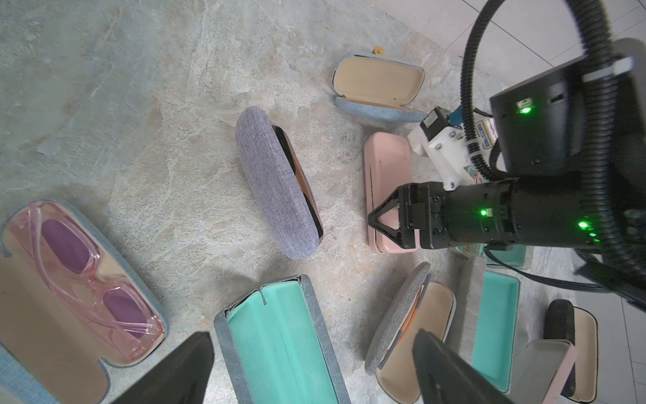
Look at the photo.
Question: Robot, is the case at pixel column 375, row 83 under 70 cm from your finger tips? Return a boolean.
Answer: true

